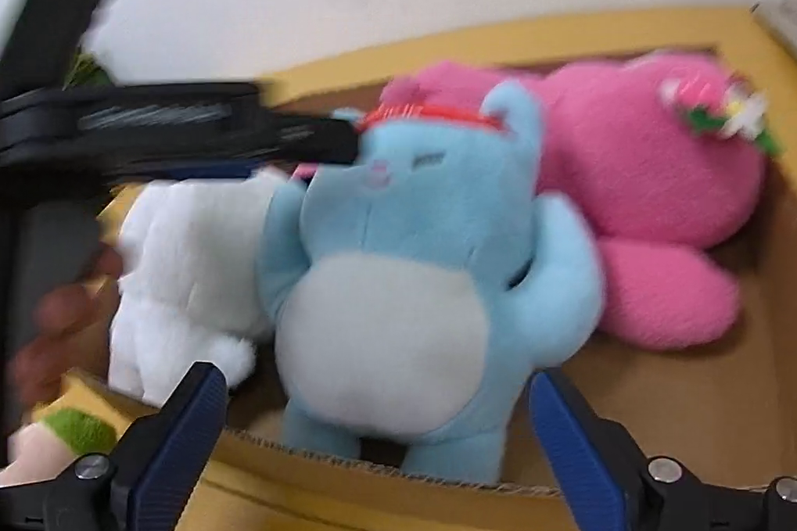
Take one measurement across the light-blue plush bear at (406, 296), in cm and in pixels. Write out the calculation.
True size ≈ 16.9 cm
Edge pixels: (271, 317), (600, 267)
Size in the image = √((600 - 271)² + (317 - 267)²) = 333 px
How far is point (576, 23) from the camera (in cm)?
66.9
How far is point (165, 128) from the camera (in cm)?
12.7
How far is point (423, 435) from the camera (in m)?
0.209
